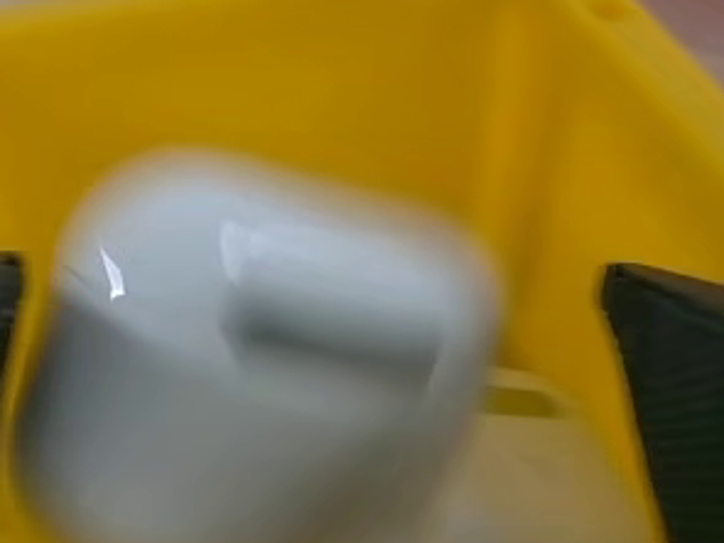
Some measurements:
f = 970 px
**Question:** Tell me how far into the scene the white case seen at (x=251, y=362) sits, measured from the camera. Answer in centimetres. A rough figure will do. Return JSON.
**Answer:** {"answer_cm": 8}

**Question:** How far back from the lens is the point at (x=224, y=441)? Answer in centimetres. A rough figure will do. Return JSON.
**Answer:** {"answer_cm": 8}

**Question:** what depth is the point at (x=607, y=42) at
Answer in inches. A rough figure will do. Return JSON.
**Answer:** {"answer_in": 6}

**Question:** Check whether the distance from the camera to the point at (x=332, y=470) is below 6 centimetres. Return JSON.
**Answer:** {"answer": false}

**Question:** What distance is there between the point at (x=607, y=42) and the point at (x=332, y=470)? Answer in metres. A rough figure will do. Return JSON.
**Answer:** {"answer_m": 0.10}

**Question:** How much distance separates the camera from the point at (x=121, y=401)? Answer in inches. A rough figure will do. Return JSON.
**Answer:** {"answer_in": 3}

